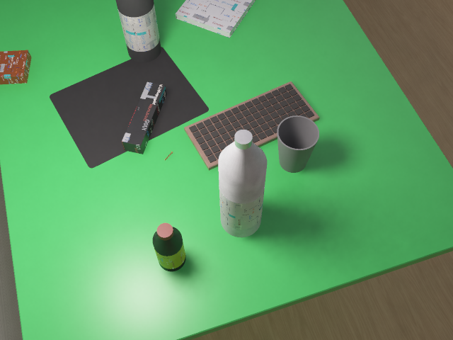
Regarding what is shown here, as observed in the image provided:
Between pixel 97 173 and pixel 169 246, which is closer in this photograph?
pixel 169 246

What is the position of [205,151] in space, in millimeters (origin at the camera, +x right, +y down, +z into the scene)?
(-48, -42, 1216)

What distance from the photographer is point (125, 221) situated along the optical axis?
114.5cm

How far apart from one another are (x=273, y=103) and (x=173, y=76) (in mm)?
271

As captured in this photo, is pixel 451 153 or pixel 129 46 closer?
pixel 129 46

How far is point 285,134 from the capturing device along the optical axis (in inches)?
46.45

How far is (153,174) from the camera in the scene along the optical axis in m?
1.206

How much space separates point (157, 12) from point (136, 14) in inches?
9.86

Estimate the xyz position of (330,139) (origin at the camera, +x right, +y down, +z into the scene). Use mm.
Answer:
(246, -71, 1251)

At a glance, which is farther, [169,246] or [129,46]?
[129,46]

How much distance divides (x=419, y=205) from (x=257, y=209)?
1.247ft

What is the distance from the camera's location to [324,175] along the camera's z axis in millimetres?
1201

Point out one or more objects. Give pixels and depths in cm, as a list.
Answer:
- cup [296,138]: 120.0 cm
- bottle [169,247]: 99.6 cm

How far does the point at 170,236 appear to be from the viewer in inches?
38.55

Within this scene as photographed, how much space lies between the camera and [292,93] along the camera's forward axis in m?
1.303

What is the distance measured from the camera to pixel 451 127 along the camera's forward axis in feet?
7.586

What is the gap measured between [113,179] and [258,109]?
0.383 metres

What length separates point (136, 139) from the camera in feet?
3.968
